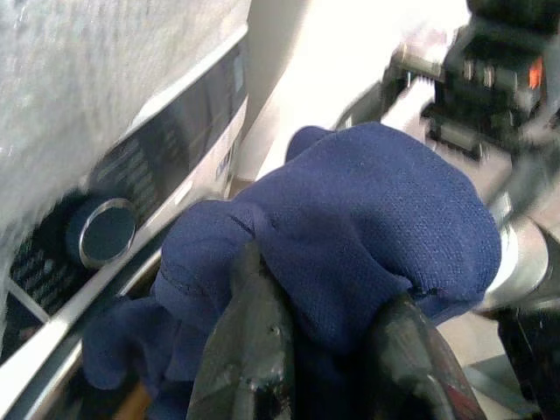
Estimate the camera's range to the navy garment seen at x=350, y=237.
roughly 7.2 centimeters
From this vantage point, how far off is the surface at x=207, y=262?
roughly 9.2 centimeters
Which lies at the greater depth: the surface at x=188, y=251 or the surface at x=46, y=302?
the surface at x=46, y=302
